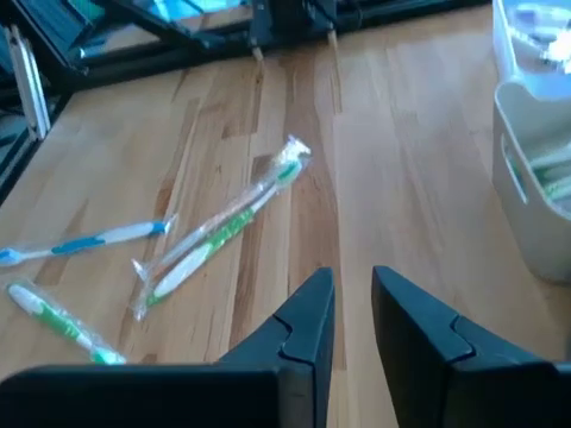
<question>Is point x=207, y=115 nearer to the point the photo was taken from than point x=366, y=348? Format: JSON</question>
<answer>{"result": false}</answer>
<question>Is point x=330, y=38 nearer to the point the photo was taken from than point x=420, y=302? Format: JSON</question>
<answer>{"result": false}</answer>
<question>Is point x=85, y=83 nearer to the point the photo was taken from than point x=246, y=89? Format: JSON</question>
<answer>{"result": false}</answer>
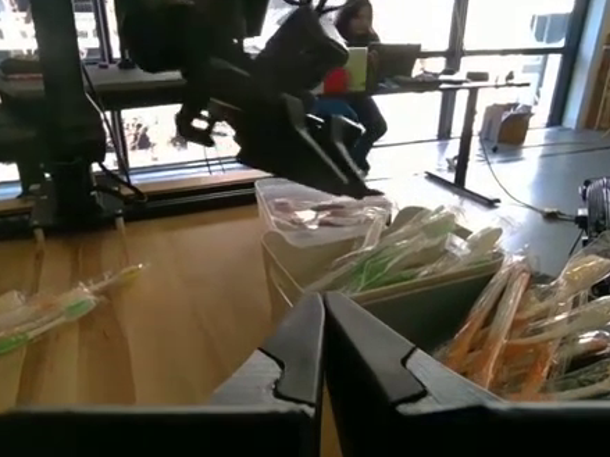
<question>Is point x=54, y=389 nearer to the point the photo was taken from than point x=70, y=171? Format: JSON</question>
<answer>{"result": true}</answer>
<question>Is point x=391, y=257 nearer to the point the photo was taken from than point x=584, y=292? Format: JSON</question>
<answer>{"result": false}</answer>
<question>Is point x=3, y=117 nearer to the point the photo was taken from than point x=406, y=68? Format: JSON</question>
<answer>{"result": true}</answer>
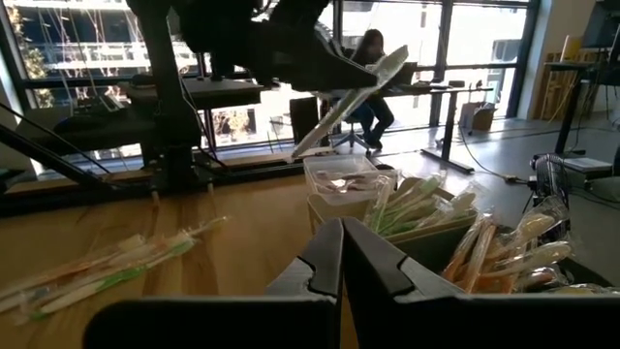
<question>Is point x=231, y=131 nearer to the point the photo was taken from than point x=591, y=234? Format: JSON</question>
<answer>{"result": false}</answer>
<question>Is point x=524, y=246 nearer to the point the photo was taken from than point x=365, y=22? Format: JSON</question>
<answer>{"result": true}</answer>
<question>Is point x=433, y=121 nearer to the point the photo was taken from than point x=411, y=87? Format: JSON</question>
<answer>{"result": false}</answer>
